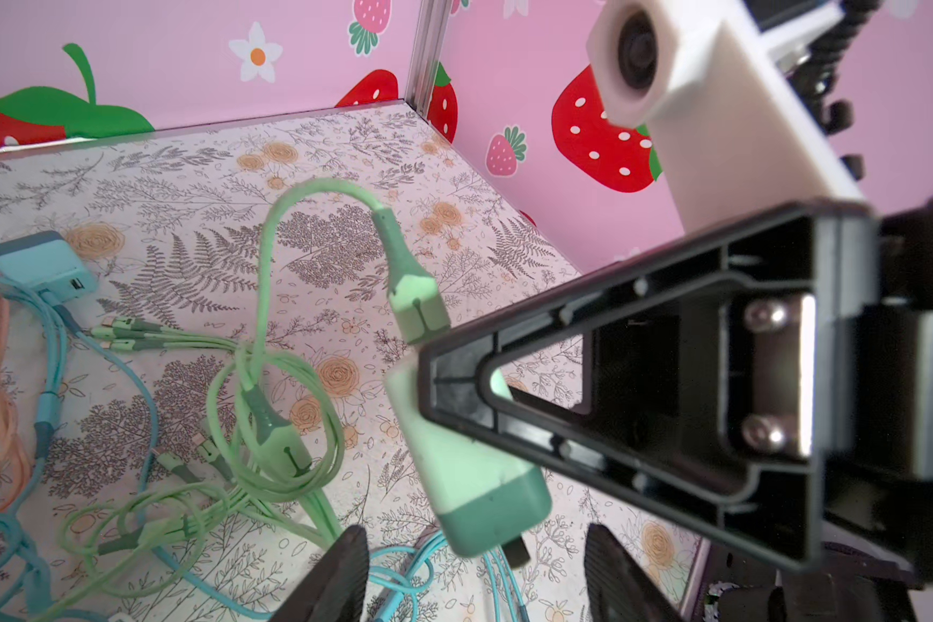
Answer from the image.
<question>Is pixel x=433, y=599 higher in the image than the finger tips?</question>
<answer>no</answer>
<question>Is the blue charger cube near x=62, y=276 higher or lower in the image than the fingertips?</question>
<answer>higher</answer>
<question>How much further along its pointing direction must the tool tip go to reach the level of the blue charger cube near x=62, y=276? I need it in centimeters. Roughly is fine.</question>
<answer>21</answer>
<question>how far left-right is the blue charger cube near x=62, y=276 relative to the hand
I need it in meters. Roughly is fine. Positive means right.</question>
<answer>-0.32</answer>
